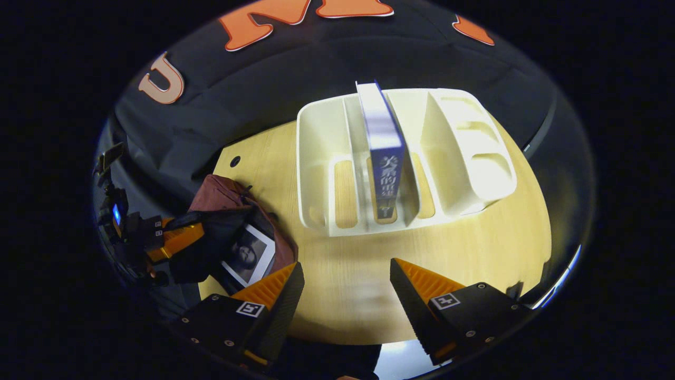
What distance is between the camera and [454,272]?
0.241 m

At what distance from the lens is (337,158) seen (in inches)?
16.06

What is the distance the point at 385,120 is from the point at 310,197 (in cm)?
18.7

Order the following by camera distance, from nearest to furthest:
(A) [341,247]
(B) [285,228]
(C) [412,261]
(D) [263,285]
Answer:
1. (D) [263,285]
2. (C) [412,261]
3. (A) [341,247]
4. (B) [285,228]

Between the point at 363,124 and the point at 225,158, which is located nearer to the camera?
the point at 363,124

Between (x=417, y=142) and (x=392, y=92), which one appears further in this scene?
(x=417, y=142)

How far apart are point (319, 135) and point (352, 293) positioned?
371 millimetres

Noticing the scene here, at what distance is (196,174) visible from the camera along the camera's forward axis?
1.811ft

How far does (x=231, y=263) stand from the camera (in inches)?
13.11

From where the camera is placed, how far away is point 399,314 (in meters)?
0.240

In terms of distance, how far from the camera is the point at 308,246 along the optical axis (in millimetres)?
352

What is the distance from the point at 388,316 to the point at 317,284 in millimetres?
172

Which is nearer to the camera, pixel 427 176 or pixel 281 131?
pixel 427 176

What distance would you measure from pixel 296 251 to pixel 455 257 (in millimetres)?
340

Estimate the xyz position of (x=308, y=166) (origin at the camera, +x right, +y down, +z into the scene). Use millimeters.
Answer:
(-52, -56, 293)

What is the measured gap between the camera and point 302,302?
30.0 cm

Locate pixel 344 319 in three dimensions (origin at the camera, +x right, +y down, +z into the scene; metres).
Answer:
(0.012, 0.295, 0.264)

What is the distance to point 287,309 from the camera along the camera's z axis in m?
0.083

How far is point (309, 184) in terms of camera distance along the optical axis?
0.288 m

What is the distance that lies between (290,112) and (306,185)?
34.4 centimetres

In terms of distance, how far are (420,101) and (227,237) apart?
20.33 inches

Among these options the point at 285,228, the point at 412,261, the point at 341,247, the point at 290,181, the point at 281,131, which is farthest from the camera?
the point at 281,131

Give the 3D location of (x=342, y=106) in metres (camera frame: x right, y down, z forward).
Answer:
(0.007, -0.179, 0.268)
